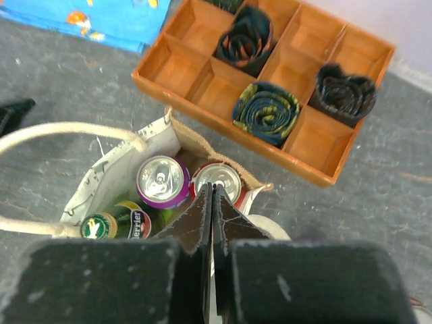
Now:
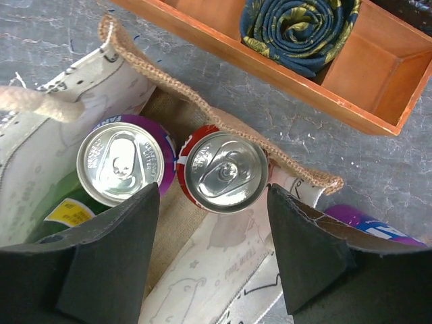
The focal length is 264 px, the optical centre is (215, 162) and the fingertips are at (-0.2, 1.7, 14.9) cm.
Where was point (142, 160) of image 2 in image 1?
[171, 179]
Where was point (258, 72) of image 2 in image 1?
[244, 143]
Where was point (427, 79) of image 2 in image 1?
[349, 149]
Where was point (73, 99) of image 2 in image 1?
[145, 140]
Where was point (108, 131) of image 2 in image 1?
[155, 161]
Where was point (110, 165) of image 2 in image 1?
[154, 178]
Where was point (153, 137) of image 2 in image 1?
[179, 165]
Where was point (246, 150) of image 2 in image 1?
[228, 173]
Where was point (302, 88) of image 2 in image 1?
[271, 152]
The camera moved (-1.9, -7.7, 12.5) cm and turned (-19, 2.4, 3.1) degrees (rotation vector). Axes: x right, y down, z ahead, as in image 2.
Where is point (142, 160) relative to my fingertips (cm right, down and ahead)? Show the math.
In image 1: (171, 179)
Lens distortion: small
Without the rotation = (171, 179) rotated by (19, -2.4, -3.1) degrees = (156, 92)
Shift in y = 92 − 160 = -68 px
Pixels from centre = 92 − 162 = -70 px
Depth = (focal length × move down − pixels from centre × move ahead) ÷ shift = (264 × (-7.7) − (-70) × 12.5) ÷ (-68) = (-2032.8 − (-875)) ÷ (-68) = -1157.8 ÷ (-68) = 17.0 cm
Right of the camera = (x − centre x) × depth ÷ focal length = (142 − 215) × 17.0 ÷ 264 = -4.7 cm
Down from the camera = (y − centre y) × depth ÷ focal length = (160 − 162) × 17.0 ÷ 264 = -0.1 cm
From the fingertips = (right, down, depth) − fingertips = (-4.7, -0.1, 17.0) − (-0.2, 1.7, 14.9) = (-4.5, -1.8, 2.1) cm
Would closing now pinch that exact spot? no
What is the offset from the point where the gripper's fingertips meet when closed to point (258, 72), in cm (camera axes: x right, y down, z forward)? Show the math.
In image 1: (244, 143)
Lens distortion: small
Without the rotation = (244, 143) rotated by (19, -2.4, -3.1) degrees = (231, 48)
Shift in x = 231 − 258 = -27 px
Pixels from centre = 231 − 215 = 16 px
Depth = (focal length × move right − pixels from centre × move ahead) ÷ shift = (264 × (-1.9) − 16 × 12.5) ÷ (-27) = (-501.6 − 200) ÷ (-27) = -701.6 ÷ (-27) = 26.0 cm
Right of the camera = (x − centre x) × depth ÷ focal length = (258 − 215) × 26.0 ÷ 264 = 4.2 cm
Down from the camera = (y − centre y) × depth ÷ focal length = (72 − 162) × 26.0 ÷ 264 = -8.9 cm
From the fingertips = (right, down, depth) − fingertips = (4.2, -8.9, 26.0) − (-0.2, 1.7, 14.9) = (4.4, -10.6, 11.1) cm
Would closing now pinch that exact spot? no
